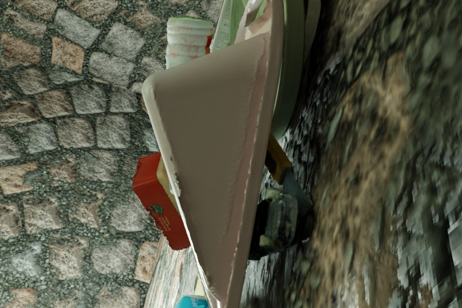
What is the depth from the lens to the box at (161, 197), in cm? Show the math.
Edges: (143, 156), (174, 250)
Physical size across the view ≈ 17.0 cm
Size in the image = √((174 - 143)² + (250 - 156)²) = 99 px
Focal length ≈ 530 px
Distance from the camera = focal length × physical size / size in the image = 530 × 17.0 / 99 = 91.0 cm
